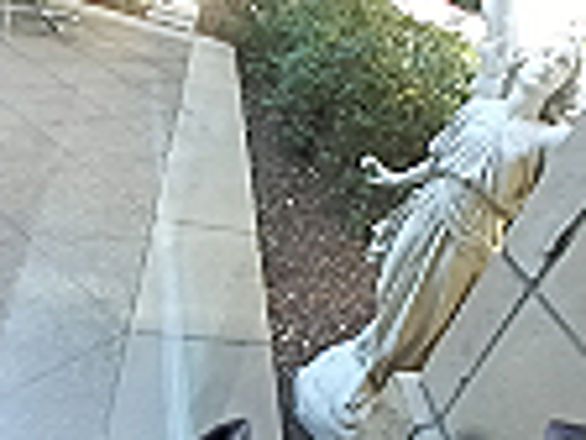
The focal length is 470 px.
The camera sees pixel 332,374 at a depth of 130cm.
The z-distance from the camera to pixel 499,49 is 97cm.
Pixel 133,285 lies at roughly 165cm from the camera.
